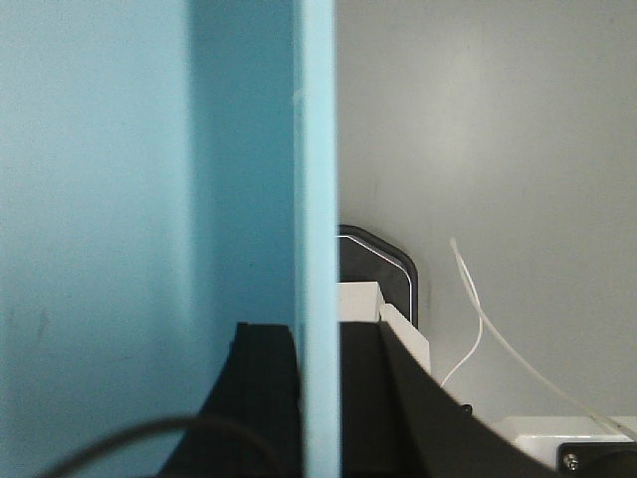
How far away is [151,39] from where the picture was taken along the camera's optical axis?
196 millimetres

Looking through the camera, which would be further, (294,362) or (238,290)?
(238,290)

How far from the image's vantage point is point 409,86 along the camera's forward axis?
103.5 centimetres

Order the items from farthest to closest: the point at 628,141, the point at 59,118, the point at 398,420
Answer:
the point at 628,141
the point at 59,118
the point at 398,420

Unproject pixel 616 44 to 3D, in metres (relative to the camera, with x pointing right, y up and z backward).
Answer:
(0.657, 0.393, -1.092)

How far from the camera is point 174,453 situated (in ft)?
0.25

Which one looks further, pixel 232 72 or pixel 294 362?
pixel 232 72

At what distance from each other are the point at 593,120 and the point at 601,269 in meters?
0.30

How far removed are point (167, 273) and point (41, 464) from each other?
9.8 cm

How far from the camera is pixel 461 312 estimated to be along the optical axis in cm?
101.2

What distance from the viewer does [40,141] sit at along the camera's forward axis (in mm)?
183

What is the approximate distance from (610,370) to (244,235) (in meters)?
1.12

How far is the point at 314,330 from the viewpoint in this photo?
9.4cm

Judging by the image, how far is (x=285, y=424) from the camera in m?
0.09

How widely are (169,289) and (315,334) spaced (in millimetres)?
120

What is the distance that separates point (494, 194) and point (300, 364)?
951 mm

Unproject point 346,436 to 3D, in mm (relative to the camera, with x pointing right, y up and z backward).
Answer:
(5, -38, -87)

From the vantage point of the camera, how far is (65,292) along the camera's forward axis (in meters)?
0.19

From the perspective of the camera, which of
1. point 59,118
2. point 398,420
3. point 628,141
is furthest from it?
point 628,141

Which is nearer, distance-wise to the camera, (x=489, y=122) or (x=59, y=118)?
(x=59, y=118)

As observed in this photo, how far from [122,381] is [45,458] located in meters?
0.05

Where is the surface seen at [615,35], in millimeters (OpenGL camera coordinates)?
(651, 410, -1084)

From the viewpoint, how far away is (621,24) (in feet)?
3.50
